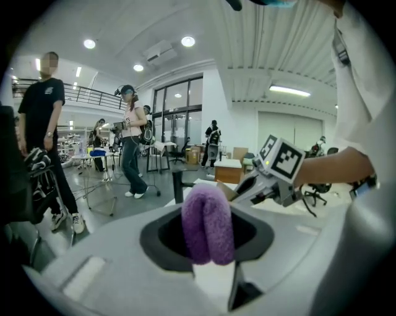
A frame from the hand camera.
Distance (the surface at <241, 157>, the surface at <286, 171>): 13.0 ft
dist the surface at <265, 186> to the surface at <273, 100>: 14.6 ft
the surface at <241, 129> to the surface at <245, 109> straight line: 3.0 ft
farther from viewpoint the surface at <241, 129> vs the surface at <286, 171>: the surface at <241, 129>
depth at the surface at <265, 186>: 0.5 ft
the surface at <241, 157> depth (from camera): 12.5 ft
